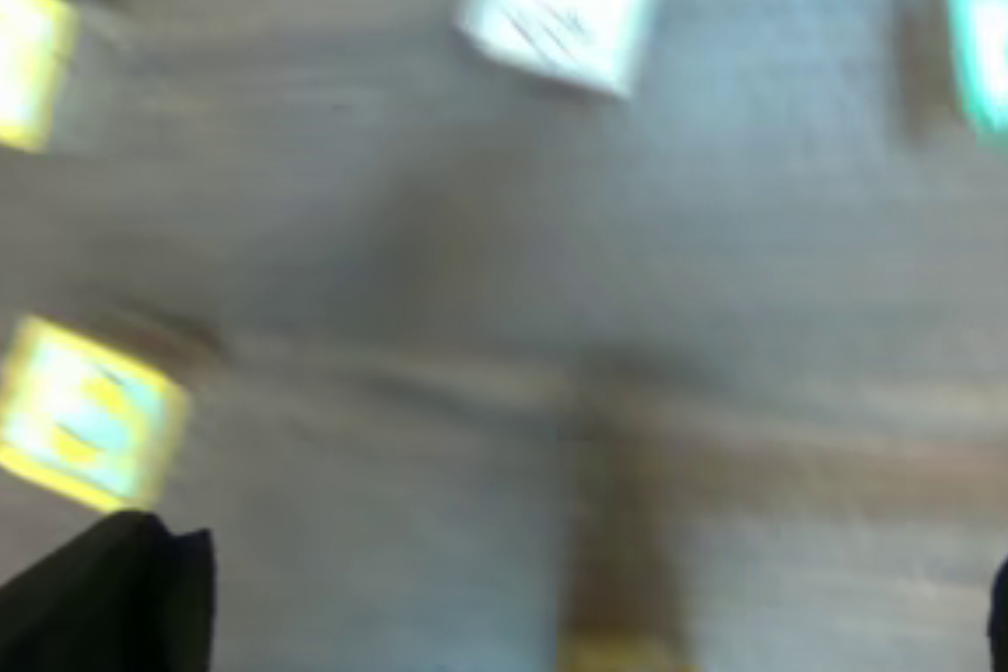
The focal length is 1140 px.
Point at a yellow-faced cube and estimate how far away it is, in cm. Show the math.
Pixel: (85, 414)
Endpoints: (57, 492), (114, 349)
Span in pixels = sqrt((114 - 57)^2 + (492 - 349)^2) = 154 px
True span: about 3.1 cm
Distance from the camera = focal length * true span / span in pixels = 1140 * 3.1 / 154 = 22.9 cm
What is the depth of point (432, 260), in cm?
24.9
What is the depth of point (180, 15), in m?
0.248
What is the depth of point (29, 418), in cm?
22.4
